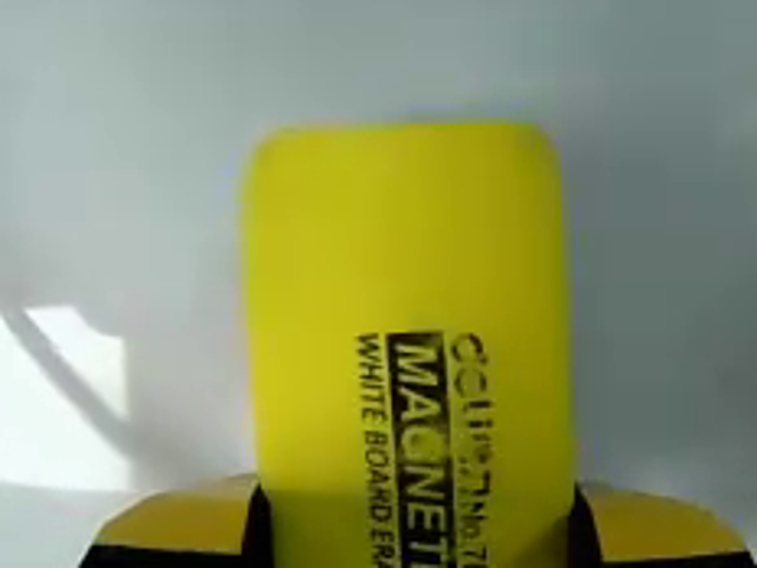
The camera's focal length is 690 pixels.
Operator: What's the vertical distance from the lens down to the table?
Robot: 14.8 centimetres
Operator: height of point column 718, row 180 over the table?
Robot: 0.0 centimetres
